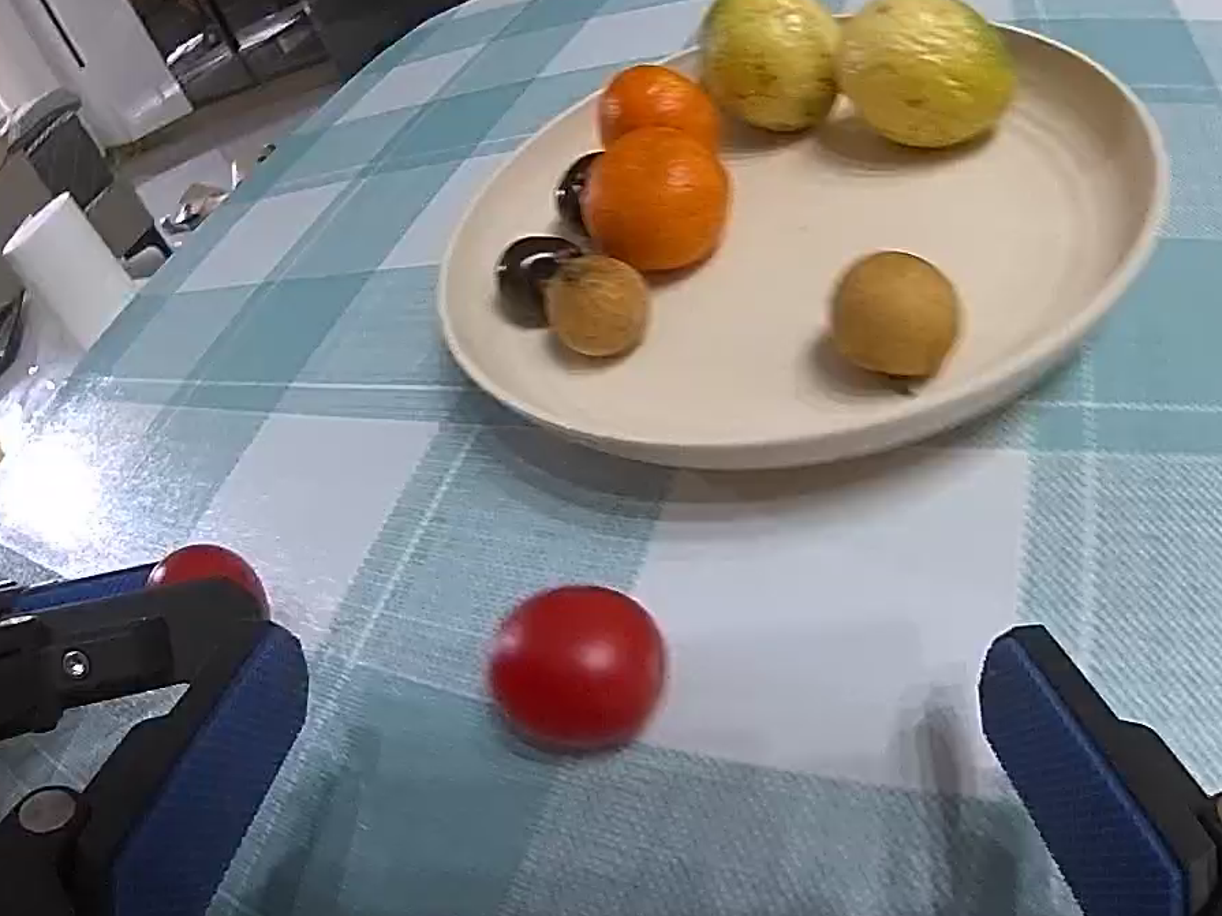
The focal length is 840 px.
Scanning upward from the bottom edge of the image, which of the red tomato located at (575,658) or the dark fruit located at (530,265) do you hit last?
The dark fruit
Does reaching the dark fruit located at (530,265) with the camera take a longer move than reaching the red tomato located at (575,658)?
Yes
With pixel rows counted downward from the top edge, which has the smaller row number, the dark fruit located at (530,265) or the red tomato located at (575,658)?
The dark fruit
